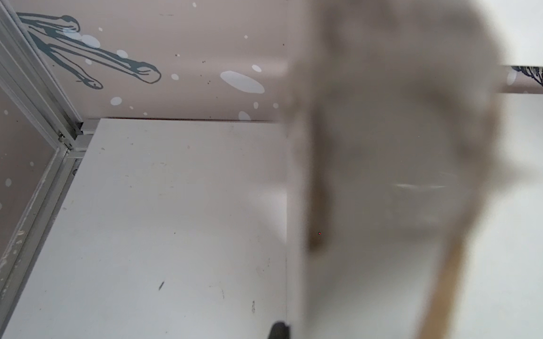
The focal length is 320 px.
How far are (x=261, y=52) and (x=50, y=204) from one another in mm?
346

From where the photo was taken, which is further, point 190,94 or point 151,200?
point 190,94

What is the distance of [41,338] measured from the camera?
0.35 metres

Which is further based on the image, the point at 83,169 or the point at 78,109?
the point at 78,109

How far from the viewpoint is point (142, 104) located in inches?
20.40

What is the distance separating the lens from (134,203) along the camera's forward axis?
0.43 metres

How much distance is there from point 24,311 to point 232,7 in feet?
1.25

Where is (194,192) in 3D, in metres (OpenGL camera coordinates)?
(-0.096, -0.027, -0.437)

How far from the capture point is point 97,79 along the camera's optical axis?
0.49 metres

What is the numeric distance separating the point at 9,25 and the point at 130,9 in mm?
140

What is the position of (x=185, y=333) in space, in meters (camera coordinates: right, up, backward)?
(-0.083, -0.156, -0.347)

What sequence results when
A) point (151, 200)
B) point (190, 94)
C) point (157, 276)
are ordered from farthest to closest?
point (190, 94) > point (151, 200) > point (157, 276)

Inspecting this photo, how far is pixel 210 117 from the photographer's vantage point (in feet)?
1.75

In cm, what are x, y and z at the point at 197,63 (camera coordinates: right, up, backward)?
(-9.9, 14.0, -46.1)

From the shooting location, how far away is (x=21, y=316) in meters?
0.37

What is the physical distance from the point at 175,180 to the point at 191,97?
129mm

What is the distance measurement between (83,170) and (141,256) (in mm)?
153

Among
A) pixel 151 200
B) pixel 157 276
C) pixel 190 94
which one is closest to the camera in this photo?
pixel 157 276

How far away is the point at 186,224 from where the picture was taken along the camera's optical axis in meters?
0.41

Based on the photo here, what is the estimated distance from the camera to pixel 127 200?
436 millimetres

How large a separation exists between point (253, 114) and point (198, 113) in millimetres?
85

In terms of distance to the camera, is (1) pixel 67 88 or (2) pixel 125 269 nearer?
(2) pixel 125 269

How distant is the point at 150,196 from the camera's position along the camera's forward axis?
17.25 inches
